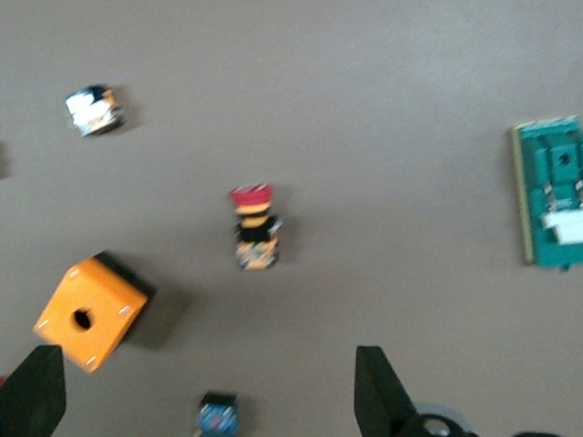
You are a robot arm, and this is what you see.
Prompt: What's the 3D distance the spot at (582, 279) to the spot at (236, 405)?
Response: 34.3cm

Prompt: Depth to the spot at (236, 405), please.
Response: 51.6cm

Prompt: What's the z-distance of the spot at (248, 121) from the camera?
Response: 46.2cm

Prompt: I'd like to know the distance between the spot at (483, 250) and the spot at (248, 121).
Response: 24.1cm

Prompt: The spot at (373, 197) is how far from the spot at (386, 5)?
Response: 16.8cm

